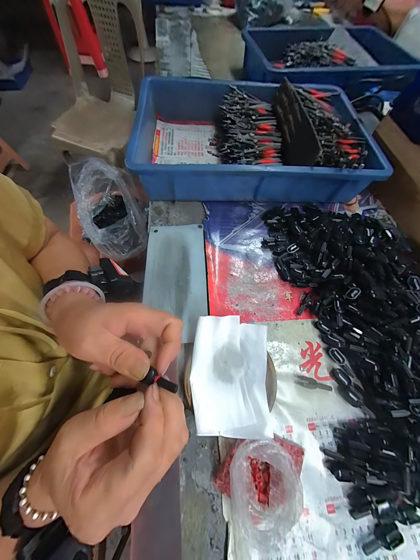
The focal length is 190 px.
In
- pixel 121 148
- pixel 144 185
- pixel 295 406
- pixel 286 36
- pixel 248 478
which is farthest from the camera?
pixel 121 148

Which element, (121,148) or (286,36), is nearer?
(286,36)

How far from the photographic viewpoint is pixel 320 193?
1.137 feet

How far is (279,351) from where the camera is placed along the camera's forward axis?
26.4 cm

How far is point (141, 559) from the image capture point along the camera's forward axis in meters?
0.180

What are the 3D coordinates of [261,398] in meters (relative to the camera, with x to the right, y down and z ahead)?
(0.060, 0.137, 0.220)

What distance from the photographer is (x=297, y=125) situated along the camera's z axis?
358 millimetres

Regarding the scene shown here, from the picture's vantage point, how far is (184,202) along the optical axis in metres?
0.367

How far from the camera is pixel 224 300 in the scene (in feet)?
0.950

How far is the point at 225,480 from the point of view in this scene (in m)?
0.198

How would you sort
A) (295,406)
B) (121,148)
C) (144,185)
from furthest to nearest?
(121,148) → (144,185) → (295,406)

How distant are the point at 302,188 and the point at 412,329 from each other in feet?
0.866

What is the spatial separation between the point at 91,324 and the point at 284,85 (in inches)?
22.62

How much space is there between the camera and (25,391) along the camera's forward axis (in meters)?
0.205

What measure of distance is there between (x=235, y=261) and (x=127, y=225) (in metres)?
0.344

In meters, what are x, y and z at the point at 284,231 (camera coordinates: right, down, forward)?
(0.131, -0.085, 0.335)

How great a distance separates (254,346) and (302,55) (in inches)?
32.61

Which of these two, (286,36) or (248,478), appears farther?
(286,36)

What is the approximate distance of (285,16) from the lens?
78.9cm

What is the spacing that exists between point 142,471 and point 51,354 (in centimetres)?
19.6

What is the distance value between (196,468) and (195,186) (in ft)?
1.270

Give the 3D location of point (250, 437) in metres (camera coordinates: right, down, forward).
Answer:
(0.043, 0.167, 0.203)

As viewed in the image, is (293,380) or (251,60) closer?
(293,380)
